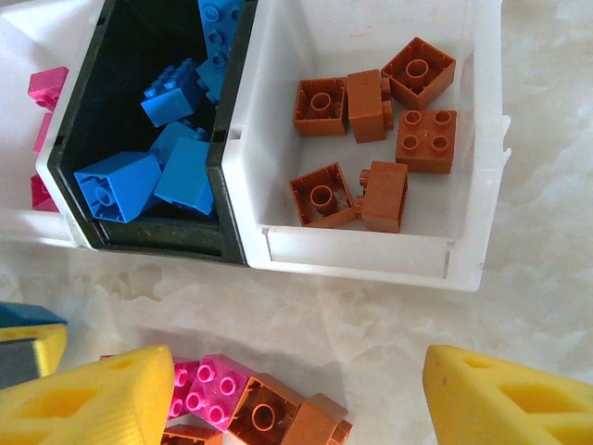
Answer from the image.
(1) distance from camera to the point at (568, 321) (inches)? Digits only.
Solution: 7.1
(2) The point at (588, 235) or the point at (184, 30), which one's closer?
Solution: point at (588, 235)
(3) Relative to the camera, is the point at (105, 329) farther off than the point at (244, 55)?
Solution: yep
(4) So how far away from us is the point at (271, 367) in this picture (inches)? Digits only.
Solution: 8.6
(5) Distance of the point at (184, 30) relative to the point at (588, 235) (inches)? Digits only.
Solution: 11.3
